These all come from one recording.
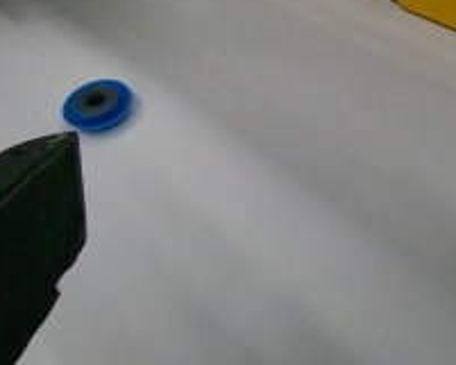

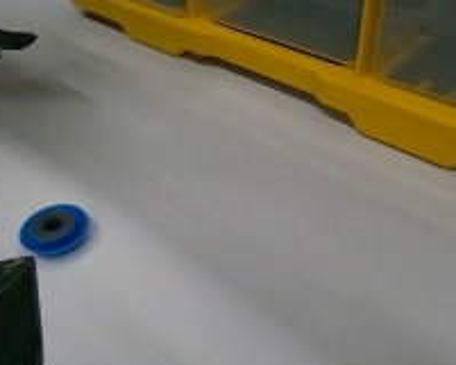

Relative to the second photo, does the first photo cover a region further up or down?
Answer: down
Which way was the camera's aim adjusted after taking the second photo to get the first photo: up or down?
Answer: down
